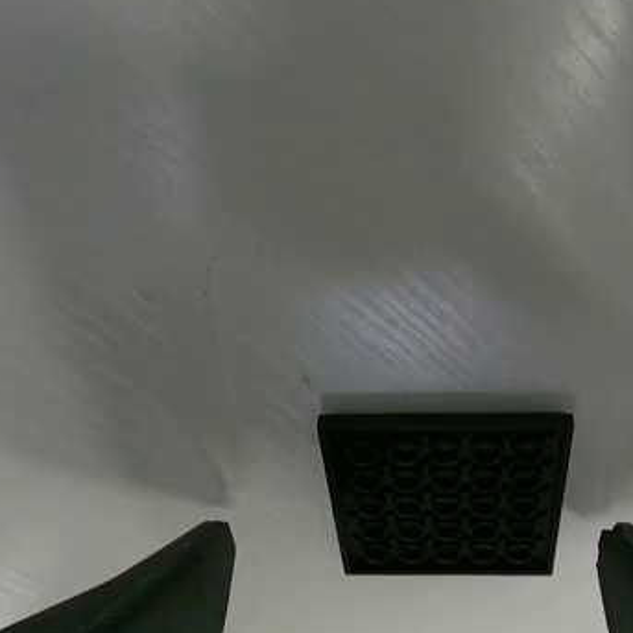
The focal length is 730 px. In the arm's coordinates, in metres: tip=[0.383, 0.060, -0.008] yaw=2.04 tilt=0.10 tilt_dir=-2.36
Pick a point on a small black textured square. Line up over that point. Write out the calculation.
Small black textured square: at (440, 493)
Spot straight below the gripper: (414, 512)
Error right in the picture ~ 0.005 m
Error up in the picture ~ 0.005 m
Picture right, in the arm's axes = (cos(yaw), sin(yaw)) = (cos(2.04), sin(2.04)) = (-0.452, 0.892)
Picture up, in the arm's axes = (-sin(yaw), cos(yaw)) = (-0.892, -0.452)
Move = error right * picture right + error up * picture up = 0.005 * (-0.452, 0.892) + 0.005 * (-0.892, -0.452) = (-0.007, 0.002) m
New position = tip + move = (0.383, 0.060) + (-0.007, 0.002) = (0.376, 0.062) m
Distance to move = sqrt((-0.007)**2 + 0.002**2) = 0.007 m
Lined up to begin with (within 0.02 m)? 0.007 < 0.02, so yes
